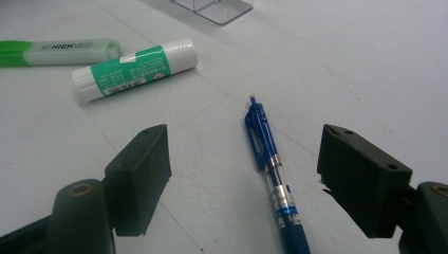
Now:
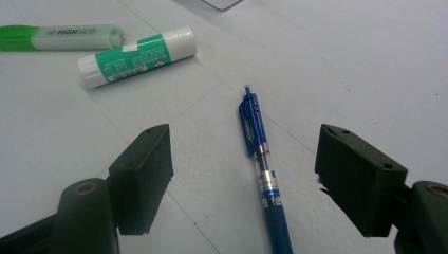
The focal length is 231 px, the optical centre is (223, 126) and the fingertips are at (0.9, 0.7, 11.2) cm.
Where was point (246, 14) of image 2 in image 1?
[246, 27]
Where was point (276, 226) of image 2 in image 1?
[296, 247]
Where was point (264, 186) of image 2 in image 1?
[279, 203]
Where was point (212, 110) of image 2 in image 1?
[216, 122]
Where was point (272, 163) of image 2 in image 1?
[285, 177]
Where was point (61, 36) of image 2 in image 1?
[55, 51]
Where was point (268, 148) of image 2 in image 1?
[280, 161]
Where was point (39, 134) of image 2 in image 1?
[25, 153]
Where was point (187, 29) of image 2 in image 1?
[188, 40]
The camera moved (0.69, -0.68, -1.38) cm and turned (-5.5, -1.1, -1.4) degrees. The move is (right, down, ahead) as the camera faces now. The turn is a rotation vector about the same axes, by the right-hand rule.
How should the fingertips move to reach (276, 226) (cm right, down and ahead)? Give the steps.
Same point in image 1: (296, 247)
Lens distortion: small
Corrected for the turn = (296, 247) rotated by (5.5, 1.1, 1.4) degrees = (295, 222)
Disparity in x = 295 - 276 = 19 px
Pixels from centre = 295 - 223 = 72 px
Depth = (focal length · move right - pixels from centre · move ahead) / disparity = (231 · 0.69 - 72 · (-1.38)) / 19 = (159.39 - (-99.36)) / 19 = 258.75 / 19 = 13.6 cm
Right of the camera = (x - centre x) · depth / focal length = (276 - 223) · 13.6 / 231 = 3.1 cm
Down from the camera = (y - centre y) · depth / focal length = (226 - 126) · 13.6 / 231 = 5.9 cm
Offset = (right, down, depth) - fingertips = (3.1, 5.9, 13.6) - (0.9, 0.7, 11.2) = (2.2, 5.2, 2.4) cm
If I closed now, would that point be between the fingertips? no
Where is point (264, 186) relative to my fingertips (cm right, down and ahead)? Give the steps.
Same point in image 1: (279, 203)
Lens distortion: small
Corrected for the turn = (279, 203) rotated by (5.5, 1.1, 1.4) degrees = (281, 181)
Disparity in x = 281 - 264 = 17 px
Pixels from centre = 281 - 223 = 58 px
Depth = (focal length · move right - pixels from centre · move ahead) / disparity = (231 · 0.69 - 58 · (-1.38)) / 17 = (159.39 - (-80.04)) / 17 = 239.43 / 17 = 14.1 cm
Right of the camera = (x - centre x) · depth / focal length = (264 - 223) · 14.1 / 231 = 2.5 cm
Down from the camera = (y - centre y) · depth / focal length = (186 - 126) · 14.1 / 231 = 3.7 cm
Offset = (right, down, depth) - fingertips = (2.5, 3.7, 14.1) - (0.9, 0.7, 11.2) = (1.6, 3.0, 2.9) cm
If I closed now, would that point be between the fingertips? no
